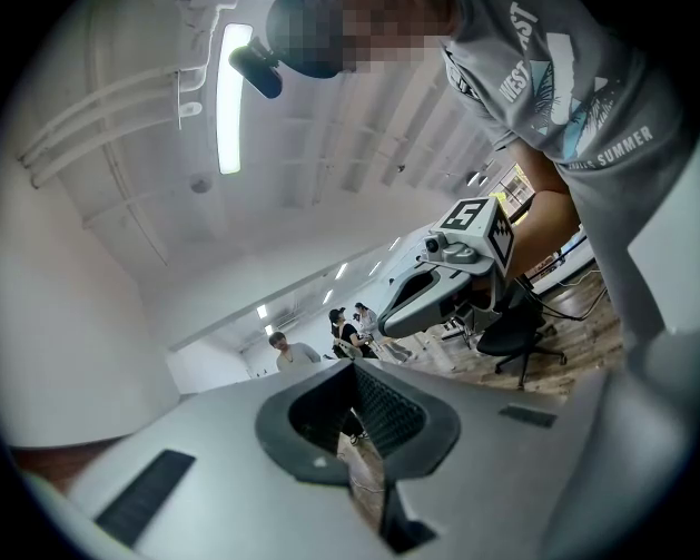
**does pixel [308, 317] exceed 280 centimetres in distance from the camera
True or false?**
true

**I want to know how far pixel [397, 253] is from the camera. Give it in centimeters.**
I'd estimate 673 centimetres.

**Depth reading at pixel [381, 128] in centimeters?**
239 centimetres, roughly.

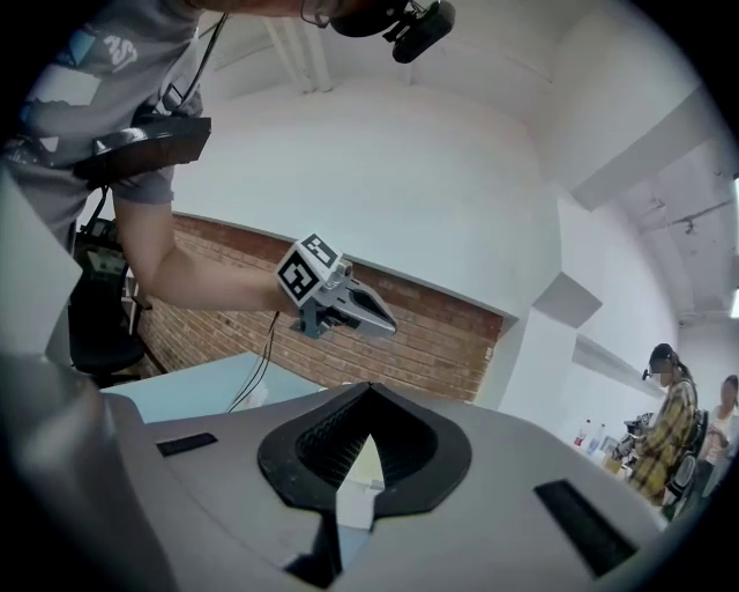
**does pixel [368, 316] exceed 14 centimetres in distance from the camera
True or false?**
true

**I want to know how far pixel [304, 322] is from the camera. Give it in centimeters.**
I'd estimate 25 centimetres.

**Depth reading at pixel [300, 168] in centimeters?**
81 centimetres, roughly.

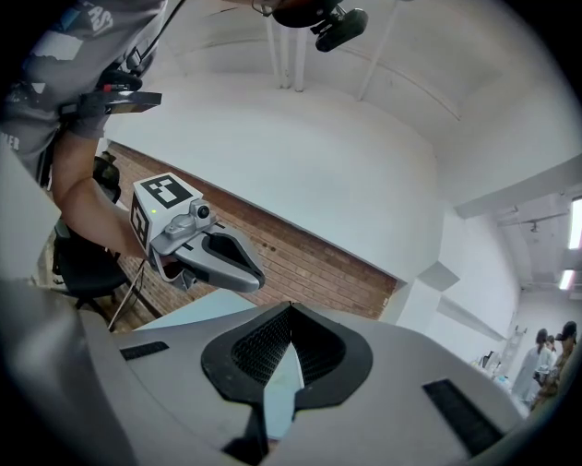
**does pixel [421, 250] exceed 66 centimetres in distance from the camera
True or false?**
true

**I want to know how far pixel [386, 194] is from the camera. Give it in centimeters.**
I'd estimate 94 centimetres.

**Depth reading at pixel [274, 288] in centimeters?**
99 centimetres, roughly.

